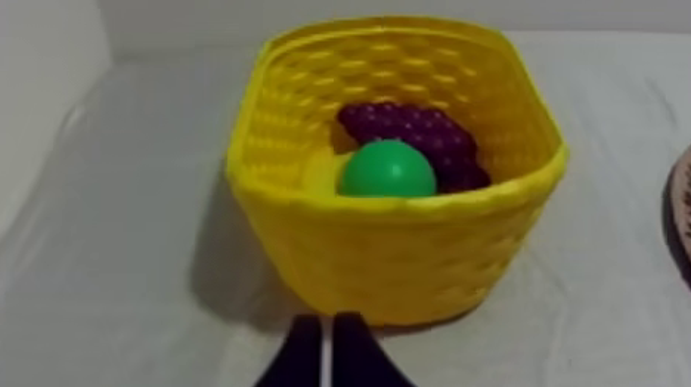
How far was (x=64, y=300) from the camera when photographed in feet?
1.25

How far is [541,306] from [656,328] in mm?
77

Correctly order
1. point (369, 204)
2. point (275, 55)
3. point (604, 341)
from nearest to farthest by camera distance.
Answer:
1. point (369, 204)
2. point (604, 341)
3. point (275, 55)

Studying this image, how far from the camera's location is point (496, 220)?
0.901ft

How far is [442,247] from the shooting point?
0.917ft

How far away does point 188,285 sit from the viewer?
1.248ft

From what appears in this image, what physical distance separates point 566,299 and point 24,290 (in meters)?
0.39

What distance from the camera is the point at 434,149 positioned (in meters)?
0.41

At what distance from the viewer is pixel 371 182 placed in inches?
13.61

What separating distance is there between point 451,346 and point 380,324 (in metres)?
0.04

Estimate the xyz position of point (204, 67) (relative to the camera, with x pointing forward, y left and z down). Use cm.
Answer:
(63.6, 16.2, -14.6)

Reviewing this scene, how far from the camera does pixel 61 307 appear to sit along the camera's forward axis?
37.5cm

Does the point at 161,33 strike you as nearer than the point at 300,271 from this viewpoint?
No

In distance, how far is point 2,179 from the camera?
46.1cm

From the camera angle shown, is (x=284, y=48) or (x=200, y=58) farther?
(x=200, y=58)

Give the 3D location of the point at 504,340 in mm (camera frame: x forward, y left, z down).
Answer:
(322, -95, 87)

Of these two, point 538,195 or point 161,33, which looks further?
point 161,33

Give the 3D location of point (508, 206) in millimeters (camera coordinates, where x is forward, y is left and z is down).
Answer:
(268, -79, 6)

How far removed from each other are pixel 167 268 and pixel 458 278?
212mm

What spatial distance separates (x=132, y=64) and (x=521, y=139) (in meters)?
0.51

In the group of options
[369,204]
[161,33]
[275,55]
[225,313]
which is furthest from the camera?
[161,33]

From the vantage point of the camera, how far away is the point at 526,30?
25.38 inches

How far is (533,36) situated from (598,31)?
89 millimetres
